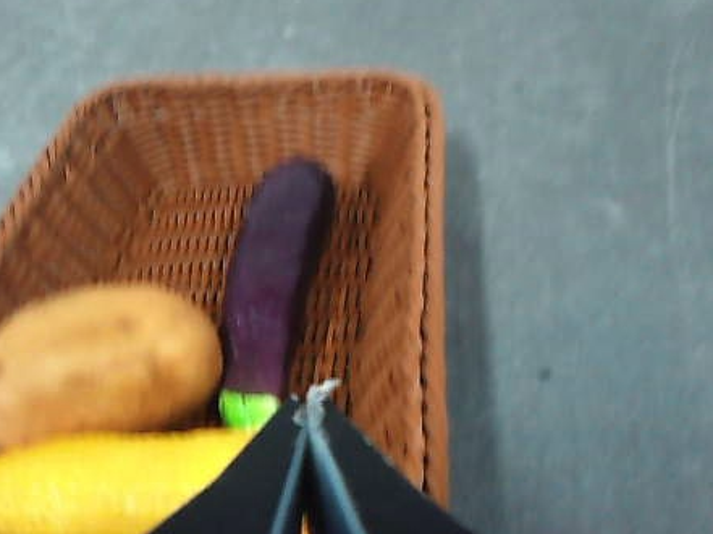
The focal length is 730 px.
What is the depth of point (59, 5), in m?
0.649
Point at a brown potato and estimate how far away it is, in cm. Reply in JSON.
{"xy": [89, 364], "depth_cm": 25.4}
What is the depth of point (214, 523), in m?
0.086
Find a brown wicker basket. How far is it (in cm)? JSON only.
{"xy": [393, 235], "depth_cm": 32.7}
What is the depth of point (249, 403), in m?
0.276
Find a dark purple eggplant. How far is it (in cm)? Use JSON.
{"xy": [272, 275], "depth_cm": 31.2}
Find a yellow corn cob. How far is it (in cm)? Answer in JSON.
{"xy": [86, 486], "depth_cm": 23.7}
